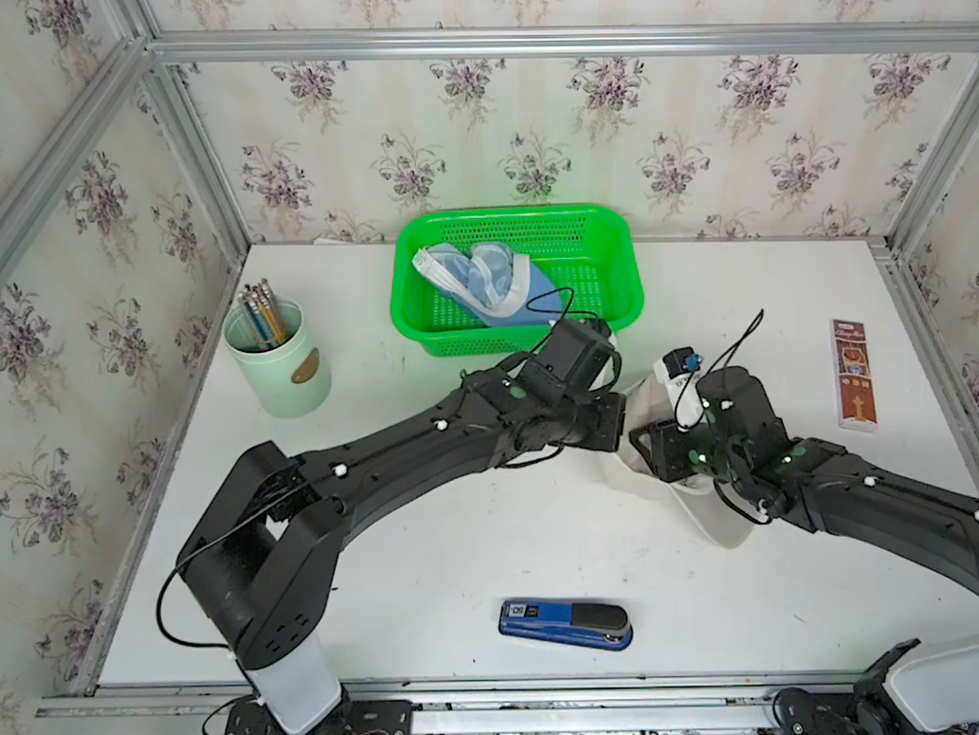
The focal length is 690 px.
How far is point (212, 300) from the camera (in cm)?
112.4
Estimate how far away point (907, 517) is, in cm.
53.4
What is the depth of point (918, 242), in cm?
123.7
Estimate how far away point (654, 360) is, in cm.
83.2
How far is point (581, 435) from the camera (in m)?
0.739
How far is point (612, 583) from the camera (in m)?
0.859
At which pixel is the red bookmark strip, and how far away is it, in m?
(855, 391), 1.022 m
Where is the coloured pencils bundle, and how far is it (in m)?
(265, 319), 0.923 m
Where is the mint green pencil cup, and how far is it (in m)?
(290, 378), 0.938 m
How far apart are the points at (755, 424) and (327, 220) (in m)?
0.851
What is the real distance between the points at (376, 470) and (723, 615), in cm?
53.4
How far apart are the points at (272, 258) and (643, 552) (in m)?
0.802
